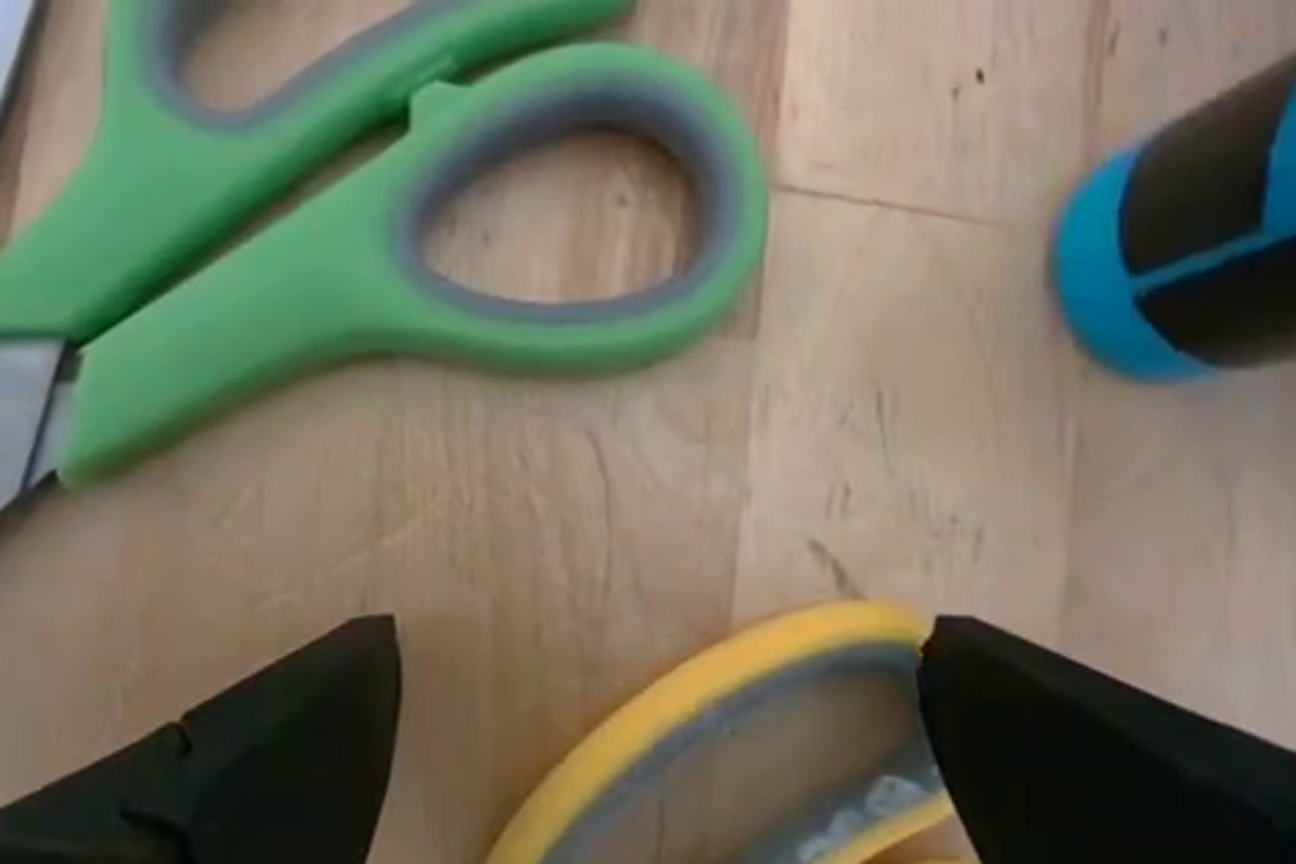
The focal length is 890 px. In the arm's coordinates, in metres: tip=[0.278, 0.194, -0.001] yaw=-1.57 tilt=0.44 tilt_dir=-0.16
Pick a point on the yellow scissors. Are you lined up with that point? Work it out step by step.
Yellow scissors: at (720, 805)
Going straight down, the gripper lands at: (649, 647)
Gap right in the picture ≈ 0.010 m
Gap up in the picture ≈ -0.021 m
Picture right, in the arm's axes = (cos(yaw), sin(yaw)) = (cos(-1.57), sin(-1.57)) = (0.001, -1.000)
Picture up, in the arm's axes = (-sin(yaw), cos(yaw)) = (1.000, 0.001)
Move = gap right × picture right + gap up × picture up = 0.010 × (0.001, -1.000) + (-0.021) × (1.000, 0.001) = (-0.021, -0.010) m
New position = tip + move = (0.278, 0.194) + (-0.021, -0.010) = (0.257, 0.184) m
Length of the move = √((-0.021)² + (-0.010)²) = 0.023 m
Lined up (within 0.02 m)? 0.023 ≥ 0.02, so no
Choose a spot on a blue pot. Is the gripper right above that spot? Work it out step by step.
Blue pot: at (1237, 222)
Going straight down, the gripper lands at: (649, 647)
Gap right in the picture ≈ 0.060 m
Gap up in the picture ≈ 0.047 m
Picture right, in the arm's axes = (cos(yaw), sin(yaw)) = (cos(-1.57), sin(-1.57)) = (0.001, -1.000)
Picture up, in the arm's axes = (-sin(yaw), cos(yaw)) = (1.000, 0.001)
Move = gap right × picture right + gap up × picture up = 0.060 × (0.001, -1.000) + 0.047 × (1.000, 0.001) = (0.047, -0.060) m
New position = tip + move = (0.278, 0.194) + (0.047, -0.060) = (0.325, 0.134) m
Length of the move = √(0.047² + (-0.060)²) = 0.076 m
Lined up (within 0.02 m)? 0.076 ≥ 0.02, so no
